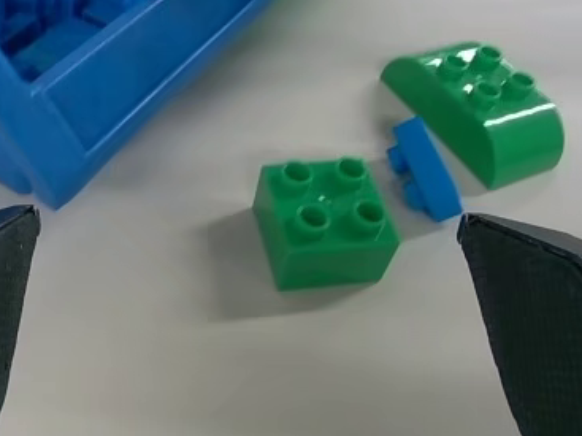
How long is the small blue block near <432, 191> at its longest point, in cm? 3.4
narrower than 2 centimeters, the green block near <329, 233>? no
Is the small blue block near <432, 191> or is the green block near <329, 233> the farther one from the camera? small blue block
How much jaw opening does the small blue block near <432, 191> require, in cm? 1.3
